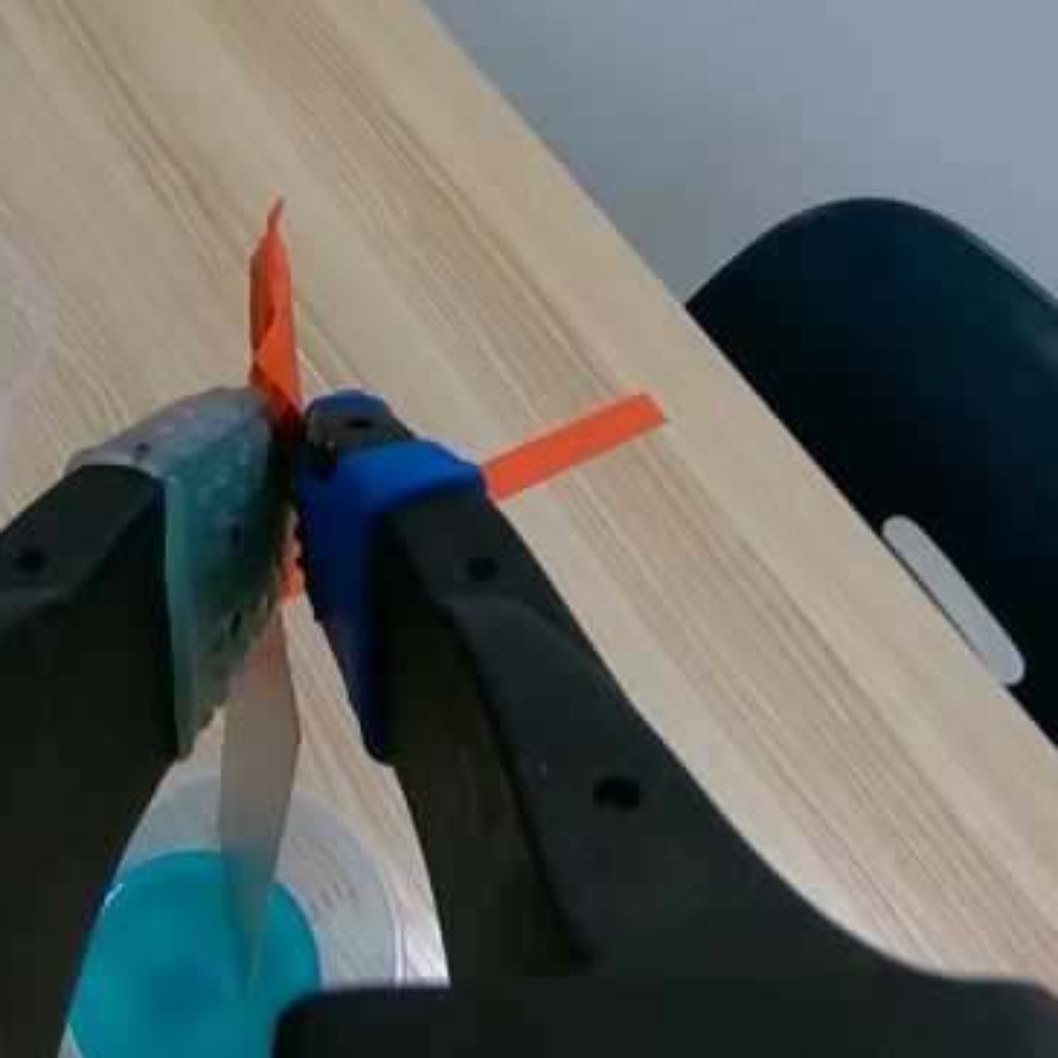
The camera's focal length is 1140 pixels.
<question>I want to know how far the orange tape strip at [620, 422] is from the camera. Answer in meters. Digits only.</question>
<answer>0.562</answer>
